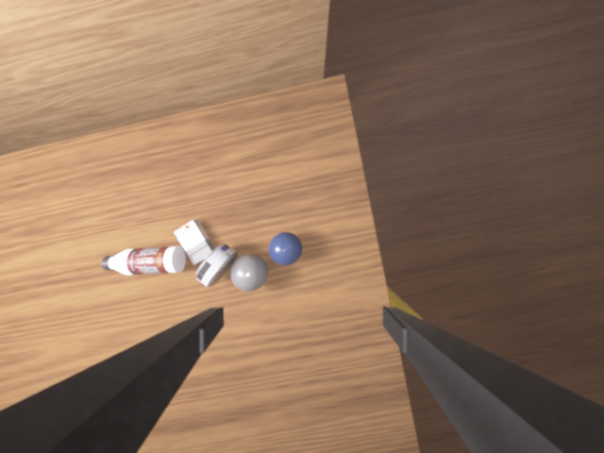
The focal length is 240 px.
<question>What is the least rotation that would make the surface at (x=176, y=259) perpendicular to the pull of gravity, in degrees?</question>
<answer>90</answer>
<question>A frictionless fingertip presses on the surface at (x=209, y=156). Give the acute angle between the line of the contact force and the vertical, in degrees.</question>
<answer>0</answer>
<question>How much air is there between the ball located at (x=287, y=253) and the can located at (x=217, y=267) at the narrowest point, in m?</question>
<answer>0.065</answer>
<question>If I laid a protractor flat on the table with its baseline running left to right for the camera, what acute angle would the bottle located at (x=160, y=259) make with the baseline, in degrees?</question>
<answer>3</answer>
